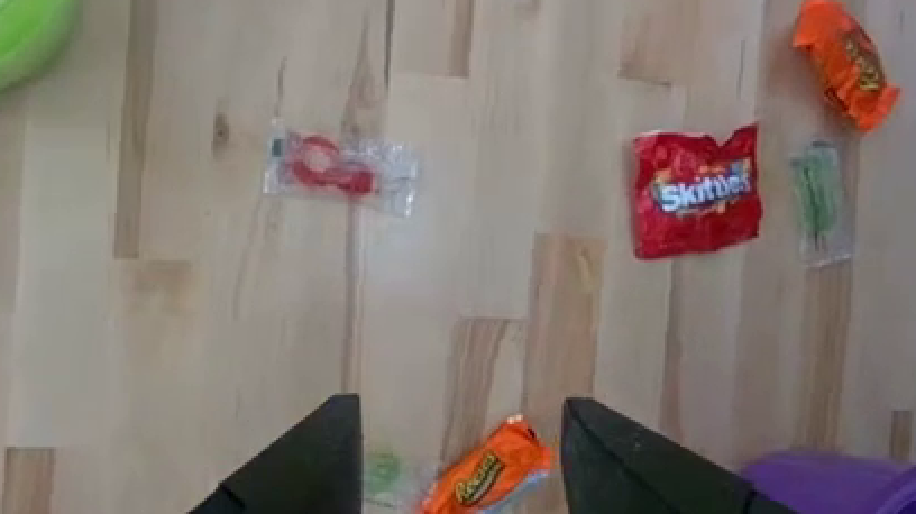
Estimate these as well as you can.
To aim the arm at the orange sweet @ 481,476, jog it 3.3 cm to the right and 16.5 cm down.
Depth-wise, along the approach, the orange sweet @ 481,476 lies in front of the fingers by 23.6 cm.
